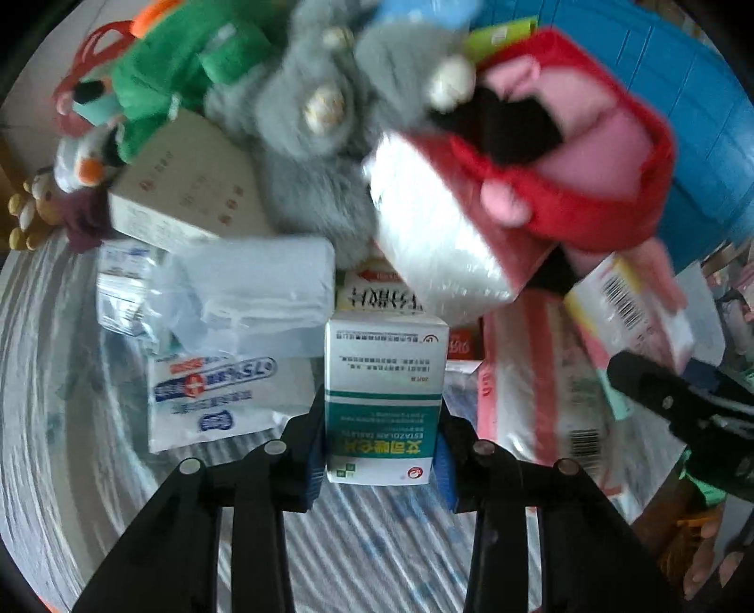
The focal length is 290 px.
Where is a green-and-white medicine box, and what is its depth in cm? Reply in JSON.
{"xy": [384, 391], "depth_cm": 9.1}
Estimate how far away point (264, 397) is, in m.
0.14
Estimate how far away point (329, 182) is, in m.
0.12
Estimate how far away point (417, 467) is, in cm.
9.5
